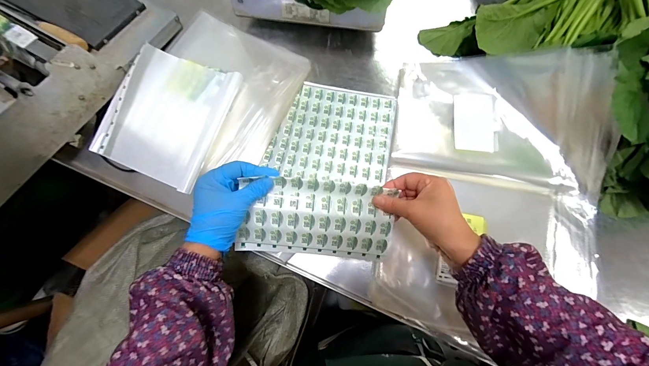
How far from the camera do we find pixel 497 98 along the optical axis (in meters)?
0.470

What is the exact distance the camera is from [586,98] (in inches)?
15.63

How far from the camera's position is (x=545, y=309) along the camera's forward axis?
0.278m

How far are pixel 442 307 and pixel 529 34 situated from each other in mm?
501

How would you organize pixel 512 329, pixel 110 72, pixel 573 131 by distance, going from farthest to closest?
pixel 110 72
pixel 573 131
pixel 512 329

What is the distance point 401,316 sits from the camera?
411 millimetres

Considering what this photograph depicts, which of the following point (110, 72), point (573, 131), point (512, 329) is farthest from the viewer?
point (110, 72)

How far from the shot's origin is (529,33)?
514mm

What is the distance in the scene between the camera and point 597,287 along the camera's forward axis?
0.427 m

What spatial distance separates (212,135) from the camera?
469mm

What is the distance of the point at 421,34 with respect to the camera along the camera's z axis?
541mm

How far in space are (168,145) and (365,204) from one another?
1.102 ft

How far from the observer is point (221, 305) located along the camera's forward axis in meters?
0.308

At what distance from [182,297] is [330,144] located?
310 millimetres

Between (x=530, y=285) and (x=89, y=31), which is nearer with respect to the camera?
(x=530, y=285)

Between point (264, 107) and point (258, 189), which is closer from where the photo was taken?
point (258, 189)

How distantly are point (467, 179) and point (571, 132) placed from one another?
0.520ft

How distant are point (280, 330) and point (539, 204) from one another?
19.01 inches

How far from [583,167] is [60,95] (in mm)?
807

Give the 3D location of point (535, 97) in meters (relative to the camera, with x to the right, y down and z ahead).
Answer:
(0.329, -0.133, 0.442)

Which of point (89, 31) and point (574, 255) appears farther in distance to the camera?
point (89, 31)

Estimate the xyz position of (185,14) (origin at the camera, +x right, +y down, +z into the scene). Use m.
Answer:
(-0.290, -0.351, 0.592)

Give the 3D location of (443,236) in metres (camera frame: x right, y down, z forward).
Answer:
(0.134, 0.060, 0.321)
